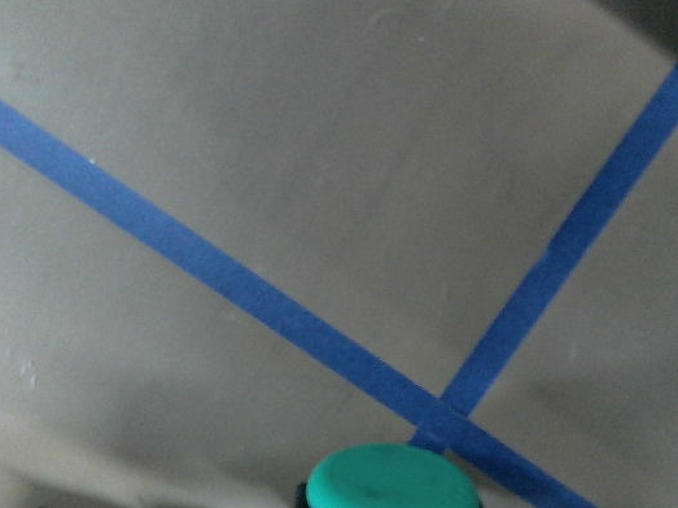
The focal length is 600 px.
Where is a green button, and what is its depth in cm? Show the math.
Location: (394, 496)
Edge pixels: (307, 496), (477, 496)
Span in pixels = 477 − 307 = 170 px
True span ≈ 3.9 cm
Depth = focal length × true span / span in pixels = 600 × 3.9 / 170 = 13.8 cm
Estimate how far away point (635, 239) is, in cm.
16.1
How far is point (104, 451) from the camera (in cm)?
16.5
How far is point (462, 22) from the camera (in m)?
0.15
